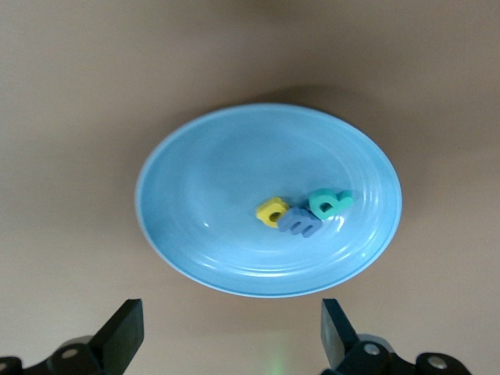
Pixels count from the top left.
[request] How far laterally do the gripper fingers have to travel to be aligned with the blue plate near x=196, y=173?
[reply] left 3.1 cm
[request] If the end effector travels 3.4 cm straight along where it's pointed, does it stop short of the blue plate near x=196, y=173? Return a boolean.
[reply] true
